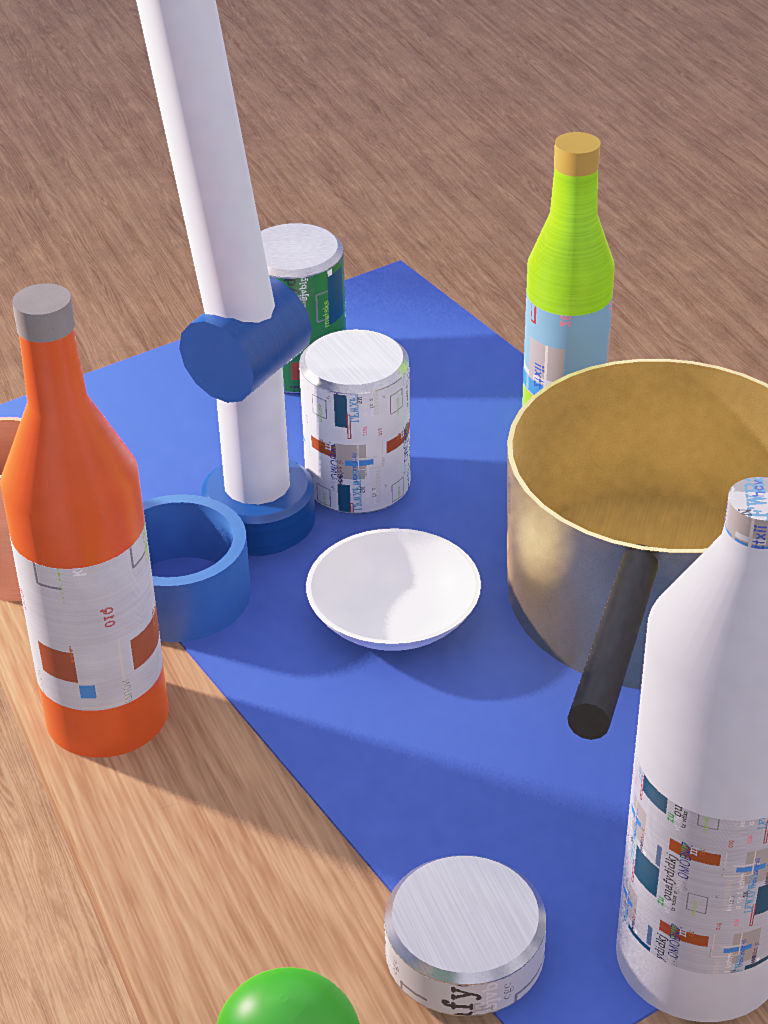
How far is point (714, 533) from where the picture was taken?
1249 millimetres

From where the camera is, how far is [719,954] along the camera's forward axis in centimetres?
91.3

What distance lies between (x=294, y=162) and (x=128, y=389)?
6.726 ft

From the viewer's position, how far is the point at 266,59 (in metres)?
3.717

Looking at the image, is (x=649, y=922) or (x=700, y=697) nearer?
(x=700, y=697)

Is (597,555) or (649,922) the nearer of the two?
(649,922)

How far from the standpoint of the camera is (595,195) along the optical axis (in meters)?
1.226

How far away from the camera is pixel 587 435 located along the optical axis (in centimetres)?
124.1

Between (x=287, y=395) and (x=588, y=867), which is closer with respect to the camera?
(x=588, y=867)

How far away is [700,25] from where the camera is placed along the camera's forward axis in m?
3.807

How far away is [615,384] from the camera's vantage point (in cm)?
122.3

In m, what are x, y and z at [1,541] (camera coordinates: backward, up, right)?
(-1.185, -0.019, -0.247)

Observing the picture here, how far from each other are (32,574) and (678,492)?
0.477 metres

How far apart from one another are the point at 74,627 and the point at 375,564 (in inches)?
9.78

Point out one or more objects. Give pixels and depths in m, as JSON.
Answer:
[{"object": "pot", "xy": [623, 485], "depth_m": 1.276}, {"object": "can", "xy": [356, 420], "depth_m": 1.222}]

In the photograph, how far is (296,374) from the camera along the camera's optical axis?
1.376m

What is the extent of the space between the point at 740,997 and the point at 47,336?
0.491 m

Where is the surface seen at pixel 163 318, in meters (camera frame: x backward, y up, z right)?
(-2.972, 0.314, -0.358)
